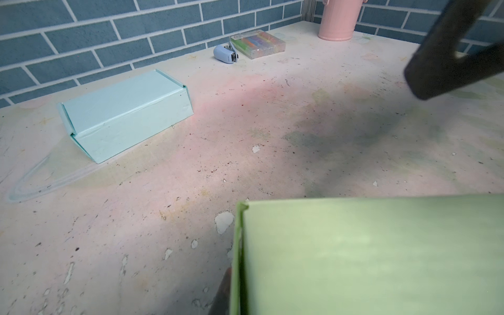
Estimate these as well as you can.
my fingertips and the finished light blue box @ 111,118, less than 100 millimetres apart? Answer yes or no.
no
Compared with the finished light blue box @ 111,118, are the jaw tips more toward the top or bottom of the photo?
bottom
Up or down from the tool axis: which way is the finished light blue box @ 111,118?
up
